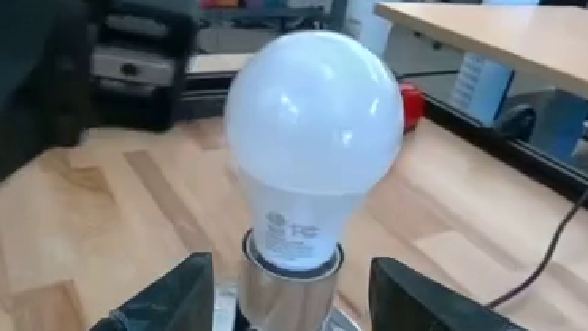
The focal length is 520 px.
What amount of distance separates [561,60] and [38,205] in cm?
86.9

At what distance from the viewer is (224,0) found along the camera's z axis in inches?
108.78

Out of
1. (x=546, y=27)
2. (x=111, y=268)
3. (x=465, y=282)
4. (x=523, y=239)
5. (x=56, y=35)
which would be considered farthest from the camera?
(x=546, y=27)

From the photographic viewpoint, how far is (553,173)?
47.1 centimetres

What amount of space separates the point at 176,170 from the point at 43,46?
259mm

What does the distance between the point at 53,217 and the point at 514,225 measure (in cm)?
33.5

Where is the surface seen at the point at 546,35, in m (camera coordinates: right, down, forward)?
(0.502, -0.260, 1.096)

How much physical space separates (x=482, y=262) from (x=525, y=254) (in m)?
0.039

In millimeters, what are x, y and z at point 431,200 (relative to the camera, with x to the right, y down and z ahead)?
(108, 28, 421)

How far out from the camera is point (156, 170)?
0.391 m

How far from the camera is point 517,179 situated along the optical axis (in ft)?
1.572

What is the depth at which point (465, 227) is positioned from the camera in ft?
1.289

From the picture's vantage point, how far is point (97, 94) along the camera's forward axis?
0.571 feet

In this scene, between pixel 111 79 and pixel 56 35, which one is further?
pixel 111 79

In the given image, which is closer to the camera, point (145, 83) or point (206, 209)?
point (145, 83)

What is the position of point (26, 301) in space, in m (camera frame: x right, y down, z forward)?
(-0.140, 0.071, 0.252)

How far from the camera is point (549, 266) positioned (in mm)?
365

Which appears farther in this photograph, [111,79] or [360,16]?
[360,16]

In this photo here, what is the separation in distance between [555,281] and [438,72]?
3.106 metres

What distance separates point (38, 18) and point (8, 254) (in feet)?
0.622

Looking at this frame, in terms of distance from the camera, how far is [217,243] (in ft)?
1.063

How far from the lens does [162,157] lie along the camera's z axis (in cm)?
41.0

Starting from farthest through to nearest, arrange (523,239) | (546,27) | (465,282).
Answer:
(546,27) → (523,239) → (465,282)
